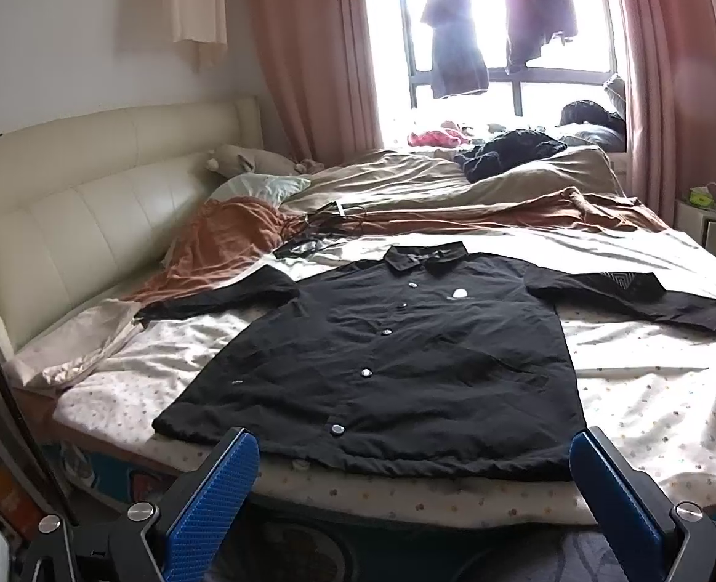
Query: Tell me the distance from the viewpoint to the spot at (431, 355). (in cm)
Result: 49.3 centimeters.
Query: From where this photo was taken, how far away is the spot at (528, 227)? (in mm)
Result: 1045 millimeters.
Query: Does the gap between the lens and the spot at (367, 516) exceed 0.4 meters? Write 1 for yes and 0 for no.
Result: 0
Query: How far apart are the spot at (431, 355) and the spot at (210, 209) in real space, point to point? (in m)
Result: 1.225 meters.
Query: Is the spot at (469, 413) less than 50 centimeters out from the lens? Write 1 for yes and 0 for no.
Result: 1
